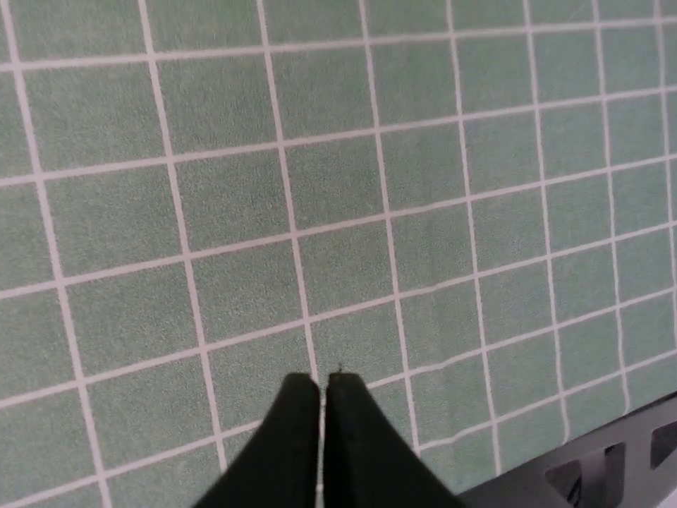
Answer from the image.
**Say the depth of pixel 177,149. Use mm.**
Around 246 millimeters

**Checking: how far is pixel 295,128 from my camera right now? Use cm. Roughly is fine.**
Around 27 centimeters

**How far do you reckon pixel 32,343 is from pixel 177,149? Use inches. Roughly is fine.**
Around 4 inches

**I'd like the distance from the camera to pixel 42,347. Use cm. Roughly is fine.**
Around 23 centimeters

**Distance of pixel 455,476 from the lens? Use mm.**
Around 324 millimeters

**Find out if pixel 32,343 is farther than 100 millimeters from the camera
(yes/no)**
Yes

